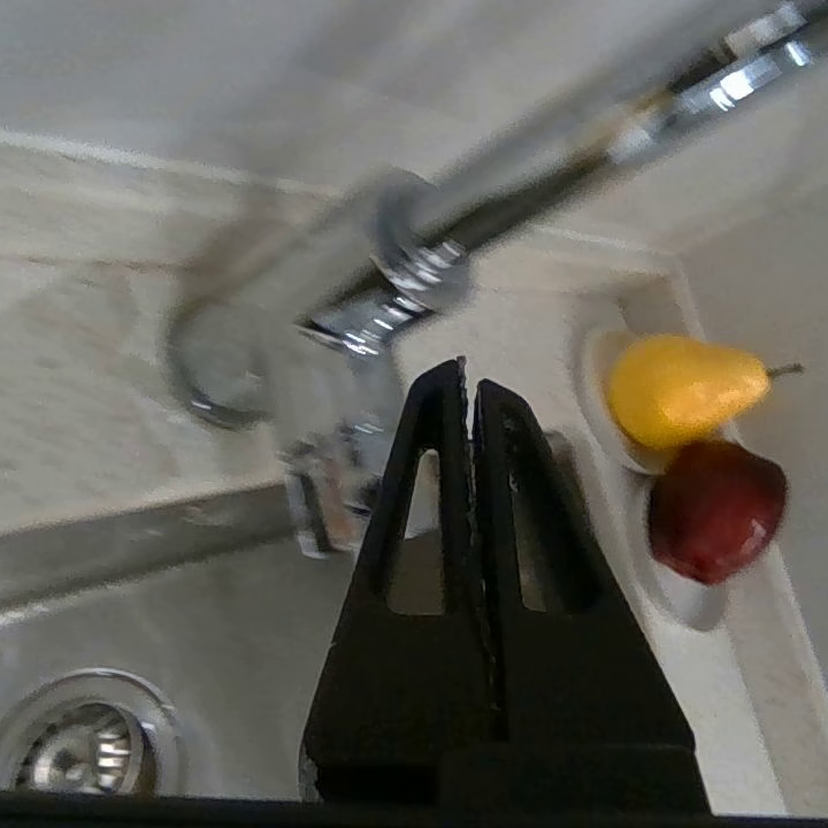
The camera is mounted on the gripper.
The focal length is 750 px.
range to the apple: 44.0 cm
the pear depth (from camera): 46.1 cm
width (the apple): 7.5 cm
